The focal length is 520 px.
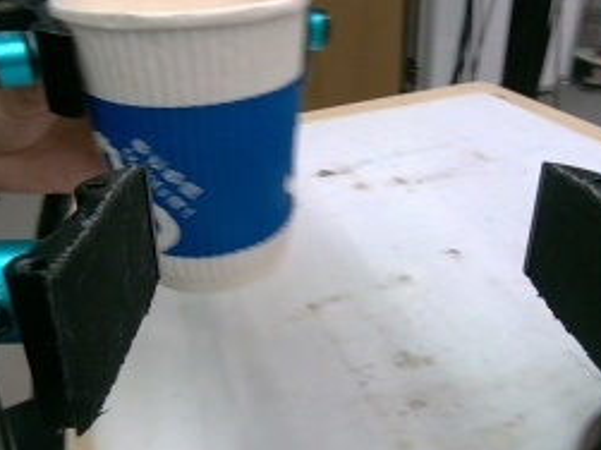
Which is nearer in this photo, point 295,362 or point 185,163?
point 185,163

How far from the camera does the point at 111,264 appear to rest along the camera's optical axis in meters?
0.085

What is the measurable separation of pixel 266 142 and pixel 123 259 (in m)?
0.072

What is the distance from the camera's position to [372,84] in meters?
2.042

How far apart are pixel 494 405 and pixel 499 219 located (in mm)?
192

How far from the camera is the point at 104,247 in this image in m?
0.083

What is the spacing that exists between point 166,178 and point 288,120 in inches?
1.56

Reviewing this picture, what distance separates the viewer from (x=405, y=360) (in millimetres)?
298

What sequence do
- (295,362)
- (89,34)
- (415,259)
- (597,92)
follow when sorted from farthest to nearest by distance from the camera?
(597,92) > (415,259) > (295,362) > (89,34)

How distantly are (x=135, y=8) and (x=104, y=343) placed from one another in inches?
4.63

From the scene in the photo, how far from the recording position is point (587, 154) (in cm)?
51.4

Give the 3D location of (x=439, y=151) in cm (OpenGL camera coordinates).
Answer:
(14.4, 7.6, -53.8)

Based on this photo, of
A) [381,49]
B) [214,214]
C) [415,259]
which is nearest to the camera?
[214,214]

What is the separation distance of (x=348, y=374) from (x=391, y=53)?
6.235ft

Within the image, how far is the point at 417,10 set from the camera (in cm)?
196.5

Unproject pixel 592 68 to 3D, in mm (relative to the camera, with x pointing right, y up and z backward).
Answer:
(1565, 840, -2765)

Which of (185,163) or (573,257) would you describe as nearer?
(573,257)

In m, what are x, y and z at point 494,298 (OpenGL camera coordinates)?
(0.127, -0.048, -0.339)

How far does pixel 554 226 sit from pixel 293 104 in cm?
8.4

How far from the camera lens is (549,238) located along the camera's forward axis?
0.338ft

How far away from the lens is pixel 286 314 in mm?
338

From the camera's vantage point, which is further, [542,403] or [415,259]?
[415,259]

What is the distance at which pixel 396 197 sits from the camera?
1.514 ft
